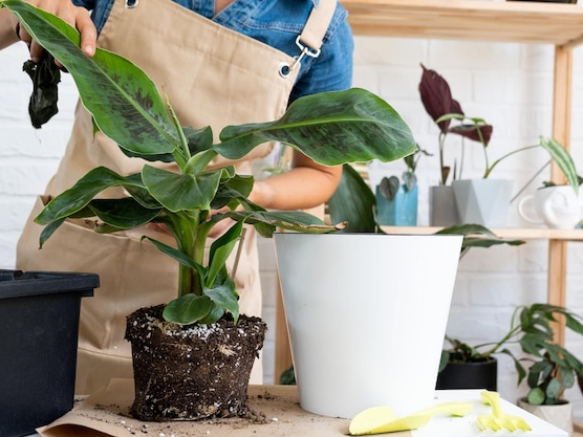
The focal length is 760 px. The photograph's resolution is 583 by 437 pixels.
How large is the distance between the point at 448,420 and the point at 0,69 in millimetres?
1581

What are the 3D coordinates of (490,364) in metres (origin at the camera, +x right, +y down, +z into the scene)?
(0.47, 0.35, 1.79)

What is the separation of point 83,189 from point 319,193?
0.63m

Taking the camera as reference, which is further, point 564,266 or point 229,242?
point 564,266

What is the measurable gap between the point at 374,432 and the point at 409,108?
154 centimetres

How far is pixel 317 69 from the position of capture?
119cm

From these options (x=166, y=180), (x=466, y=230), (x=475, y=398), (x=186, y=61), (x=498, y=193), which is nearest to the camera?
(x=166, y=180)

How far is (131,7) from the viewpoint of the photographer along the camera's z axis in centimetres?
108

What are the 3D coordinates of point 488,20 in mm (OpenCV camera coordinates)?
(479, -482, 1834)

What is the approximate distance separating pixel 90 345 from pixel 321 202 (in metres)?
0.43

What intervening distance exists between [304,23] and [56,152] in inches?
40.7

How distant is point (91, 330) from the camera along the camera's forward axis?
1.13m

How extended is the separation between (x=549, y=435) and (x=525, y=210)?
146 cm

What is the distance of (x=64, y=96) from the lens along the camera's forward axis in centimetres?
192

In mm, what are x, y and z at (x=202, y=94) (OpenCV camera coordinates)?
(-131, -183, 1120)

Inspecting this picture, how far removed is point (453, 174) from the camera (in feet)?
6.66

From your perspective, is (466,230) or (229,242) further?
(466,230)

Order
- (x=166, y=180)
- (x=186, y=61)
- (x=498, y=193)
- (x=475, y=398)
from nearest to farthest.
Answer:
1. (x=166, y=180)
2. (x=475, y=398)
3. (x=186, y=61)
4. (x=498, y=193)

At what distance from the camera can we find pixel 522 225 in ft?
7.03

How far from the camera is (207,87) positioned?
3.67ft

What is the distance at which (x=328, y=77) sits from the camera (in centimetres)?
119

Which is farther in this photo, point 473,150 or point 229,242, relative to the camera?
point 473,150

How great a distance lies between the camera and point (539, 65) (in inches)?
83.9
